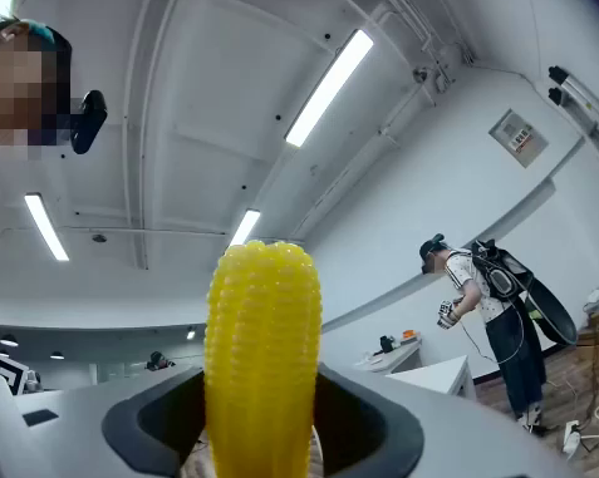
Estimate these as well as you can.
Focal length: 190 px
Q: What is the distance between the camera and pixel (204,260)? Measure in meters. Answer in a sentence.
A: That's 3.69m.
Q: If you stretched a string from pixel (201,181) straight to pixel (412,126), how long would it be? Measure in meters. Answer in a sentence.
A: I'd say 2.95m.
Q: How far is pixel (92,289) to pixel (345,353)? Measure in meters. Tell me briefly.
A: Somewhere around 5.00m.
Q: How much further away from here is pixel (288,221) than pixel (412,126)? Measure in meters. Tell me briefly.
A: 1.24m behind.
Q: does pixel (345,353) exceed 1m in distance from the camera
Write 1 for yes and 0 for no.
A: 1
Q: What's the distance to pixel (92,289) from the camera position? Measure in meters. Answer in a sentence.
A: That's 2.27m.
